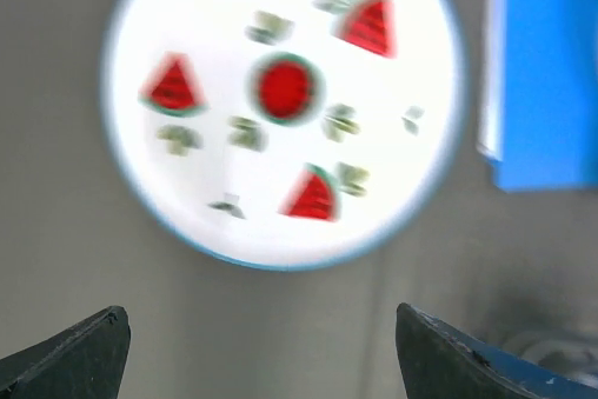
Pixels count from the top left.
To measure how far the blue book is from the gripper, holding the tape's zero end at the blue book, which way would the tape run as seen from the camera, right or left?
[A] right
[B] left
[B]
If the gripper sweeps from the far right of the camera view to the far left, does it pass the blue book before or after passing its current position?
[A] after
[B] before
[B]
